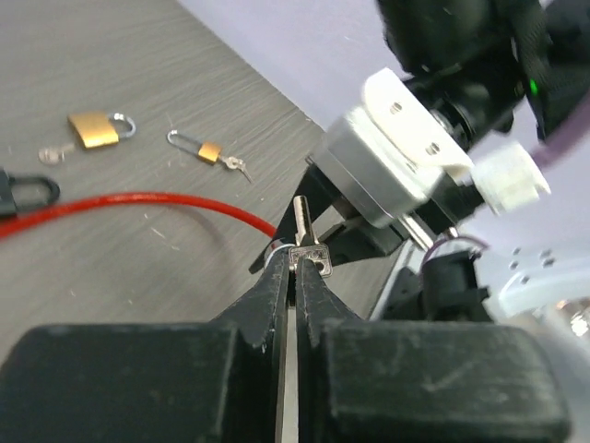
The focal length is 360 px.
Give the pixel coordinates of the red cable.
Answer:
[139, 201]

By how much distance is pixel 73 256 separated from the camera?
35.6 cm

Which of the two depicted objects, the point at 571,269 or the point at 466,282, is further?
the point at 466,282

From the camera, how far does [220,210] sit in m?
0.458

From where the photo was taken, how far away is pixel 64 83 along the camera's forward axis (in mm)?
459

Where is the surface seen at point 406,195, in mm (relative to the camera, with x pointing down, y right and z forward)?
(-10, 38, 123)

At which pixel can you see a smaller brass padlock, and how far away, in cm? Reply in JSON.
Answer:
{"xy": [210, 151], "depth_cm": 49.6}

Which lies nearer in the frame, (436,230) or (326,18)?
(436,230)

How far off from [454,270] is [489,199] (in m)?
0.308

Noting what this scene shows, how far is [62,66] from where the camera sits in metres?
0.471

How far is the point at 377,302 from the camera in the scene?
1.665 feet

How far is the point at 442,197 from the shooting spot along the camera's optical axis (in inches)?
4.98

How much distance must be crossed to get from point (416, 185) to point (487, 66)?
125 millimetres

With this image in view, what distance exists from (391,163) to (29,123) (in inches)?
17.75

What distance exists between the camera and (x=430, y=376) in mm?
32

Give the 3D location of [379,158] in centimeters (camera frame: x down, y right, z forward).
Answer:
(-2.2, 2.8, 12.2)

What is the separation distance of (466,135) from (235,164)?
1.174 feet

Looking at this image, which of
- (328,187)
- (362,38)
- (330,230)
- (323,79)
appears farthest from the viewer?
(323,79)

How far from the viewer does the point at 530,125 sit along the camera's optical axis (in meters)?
0.564

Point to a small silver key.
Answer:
[303, 243]
